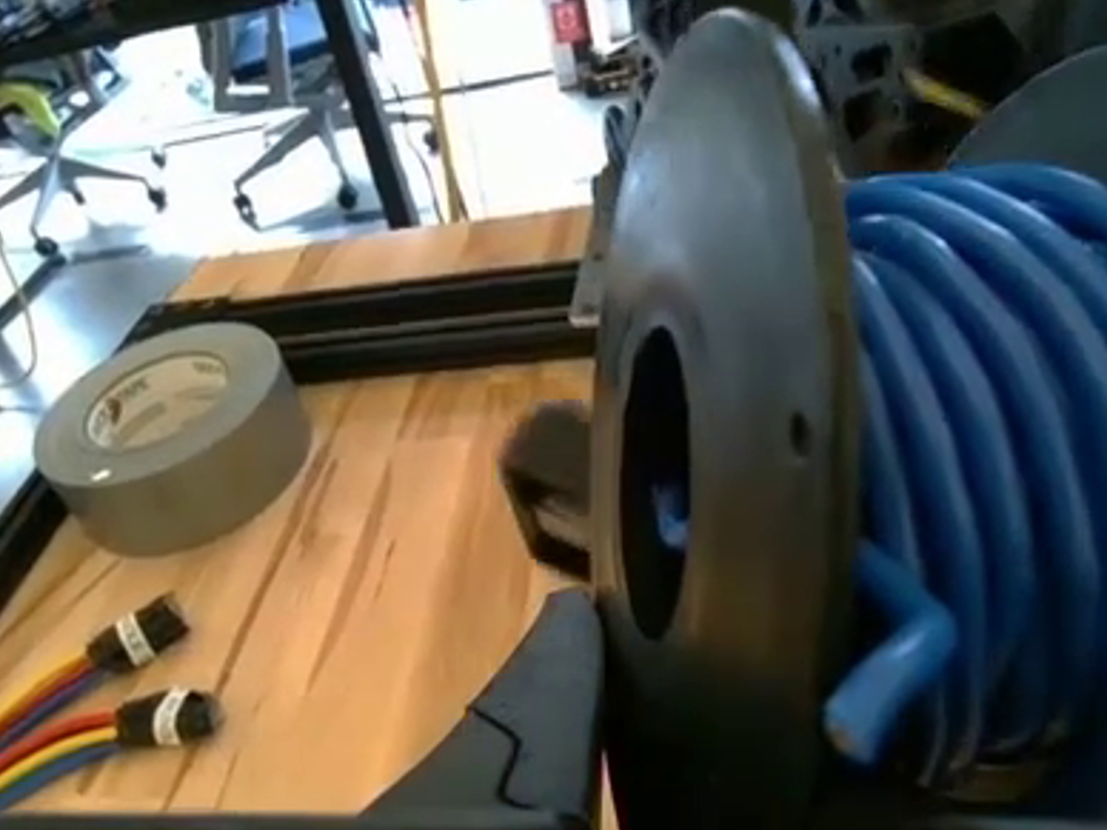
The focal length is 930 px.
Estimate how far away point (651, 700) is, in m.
0.08
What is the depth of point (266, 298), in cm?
60.7
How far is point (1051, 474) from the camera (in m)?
0.08
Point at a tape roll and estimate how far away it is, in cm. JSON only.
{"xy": [178, 434], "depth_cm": 45.9}
